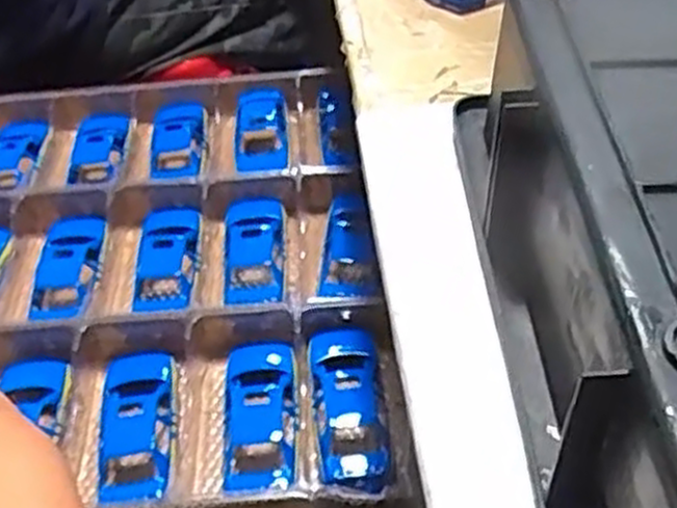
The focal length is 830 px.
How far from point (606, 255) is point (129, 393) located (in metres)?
0.423

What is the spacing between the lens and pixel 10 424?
32.9cm

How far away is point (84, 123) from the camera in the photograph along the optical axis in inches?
32.18

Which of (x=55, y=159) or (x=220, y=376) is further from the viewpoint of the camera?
(x=55, y=159)

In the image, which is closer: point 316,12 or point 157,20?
point 157,20

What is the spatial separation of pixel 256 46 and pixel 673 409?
97.9 centimetres

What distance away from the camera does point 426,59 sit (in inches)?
19.39

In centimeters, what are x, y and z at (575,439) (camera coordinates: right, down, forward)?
(7.2, 5.6, 25.1)

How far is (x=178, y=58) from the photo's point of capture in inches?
40.65

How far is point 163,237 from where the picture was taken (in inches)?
27.15

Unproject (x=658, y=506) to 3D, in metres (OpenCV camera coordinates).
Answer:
(0.082, 0.064, 0.210)

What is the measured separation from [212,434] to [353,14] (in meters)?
0.309

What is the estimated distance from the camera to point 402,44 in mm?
510

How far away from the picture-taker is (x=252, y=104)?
0.824m

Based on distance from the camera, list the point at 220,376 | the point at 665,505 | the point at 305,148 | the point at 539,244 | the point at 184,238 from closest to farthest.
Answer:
1. the point at 665,505
2. the point at 539,244
3. the point at 220,376
4. the point at 184,238
5. the point at 305,148

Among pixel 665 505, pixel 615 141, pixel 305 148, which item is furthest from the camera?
pixel 305 148

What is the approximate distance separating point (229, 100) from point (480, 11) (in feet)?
1.227

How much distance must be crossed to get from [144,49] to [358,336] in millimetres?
547

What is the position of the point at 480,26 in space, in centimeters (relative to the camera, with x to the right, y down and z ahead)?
(8.7, -14.0, 50.3)

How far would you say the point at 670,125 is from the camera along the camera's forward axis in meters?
0.289

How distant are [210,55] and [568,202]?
840mm

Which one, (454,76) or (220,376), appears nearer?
(454,76)

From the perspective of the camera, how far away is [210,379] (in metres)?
0.625
